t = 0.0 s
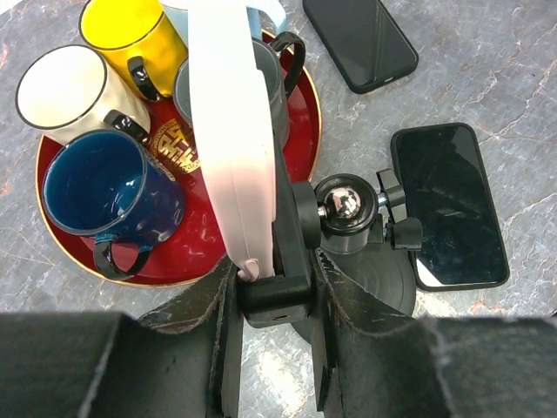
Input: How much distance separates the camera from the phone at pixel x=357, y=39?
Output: 36.3 cm
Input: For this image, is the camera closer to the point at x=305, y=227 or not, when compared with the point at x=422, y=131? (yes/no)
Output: yes
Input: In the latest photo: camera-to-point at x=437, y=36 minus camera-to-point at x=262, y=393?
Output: 7.8 cm
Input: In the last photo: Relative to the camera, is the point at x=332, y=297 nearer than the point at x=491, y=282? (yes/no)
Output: yes
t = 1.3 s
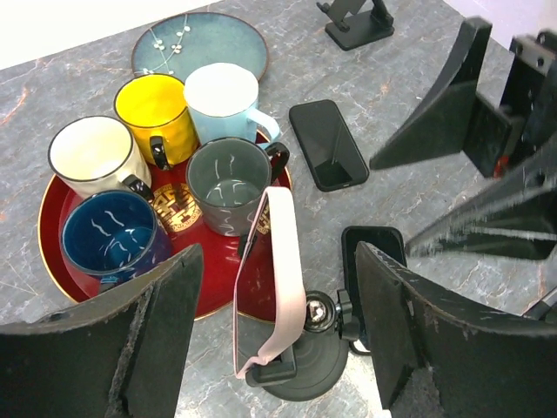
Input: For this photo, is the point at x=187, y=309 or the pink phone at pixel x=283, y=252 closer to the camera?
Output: the point at x=187, y=309
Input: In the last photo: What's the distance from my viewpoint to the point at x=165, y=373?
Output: 10.2 cm
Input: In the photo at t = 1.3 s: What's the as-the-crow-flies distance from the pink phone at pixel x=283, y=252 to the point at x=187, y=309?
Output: 4.5 cm
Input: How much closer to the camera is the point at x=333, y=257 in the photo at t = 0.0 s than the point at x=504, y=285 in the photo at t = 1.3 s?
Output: 13.0 cm
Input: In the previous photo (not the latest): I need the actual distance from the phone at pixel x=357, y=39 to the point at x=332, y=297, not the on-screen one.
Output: 35.0 cm
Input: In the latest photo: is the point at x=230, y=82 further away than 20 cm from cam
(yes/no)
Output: yes
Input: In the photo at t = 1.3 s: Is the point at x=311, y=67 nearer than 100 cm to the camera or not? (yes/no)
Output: yes
